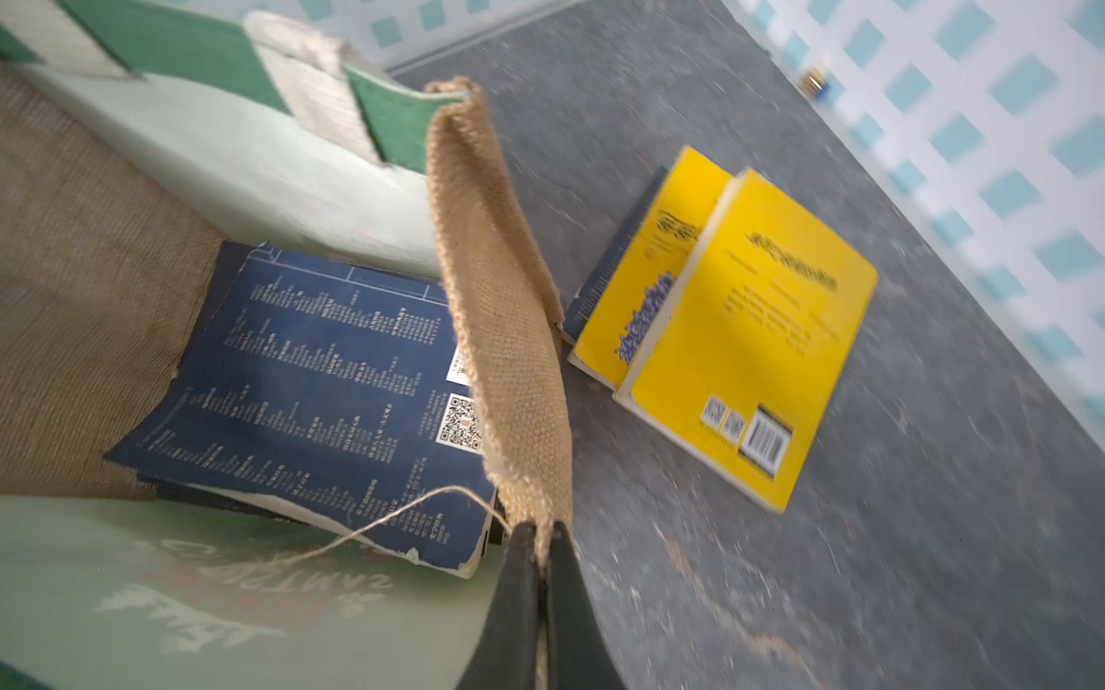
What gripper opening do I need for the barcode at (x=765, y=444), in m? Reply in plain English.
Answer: The estimated width of the barcode at (x=765, y=444) is 0.033 m.
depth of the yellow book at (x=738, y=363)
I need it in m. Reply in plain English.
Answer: The yellow book at (x=738, y=363) is at a depth of 0.301 m.
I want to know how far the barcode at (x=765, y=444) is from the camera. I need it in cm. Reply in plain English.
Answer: Looking through the camera, the barcode at (x=765, y=444) is about 29.3 cm away.
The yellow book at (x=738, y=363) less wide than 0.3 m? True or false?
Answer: true
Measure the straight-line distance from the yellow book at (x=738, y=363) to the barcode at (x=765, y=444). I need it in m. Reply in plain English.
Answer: The distance from the yellow book at (x=738, y=363) to the barcode at (x=765, y=444) is 0.060 m.
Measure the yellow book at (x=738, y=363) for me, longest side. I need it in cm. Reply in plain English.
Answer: Tip to tip, the yellow book at (x=738, y=363) measures about 21.9 cm.
